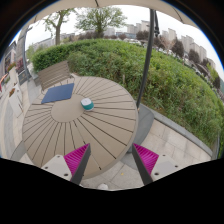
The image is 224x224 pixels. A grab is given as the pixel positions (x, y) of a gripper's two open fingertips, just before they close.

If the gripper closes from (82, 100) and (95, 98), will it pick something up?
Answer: No

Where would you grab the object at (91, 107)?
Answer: [[80, 109], [94, 103]]

